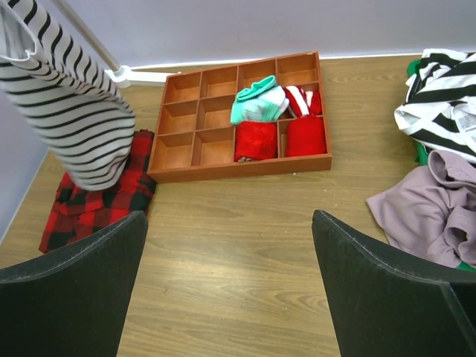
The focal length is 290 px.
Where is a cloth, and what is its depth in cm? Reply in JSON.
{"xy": [75, 108], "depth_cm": 44.9}
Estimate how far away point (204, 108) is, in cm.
65.1
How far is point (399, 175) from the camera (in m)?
0.50
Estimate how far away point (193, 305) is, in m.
0.49
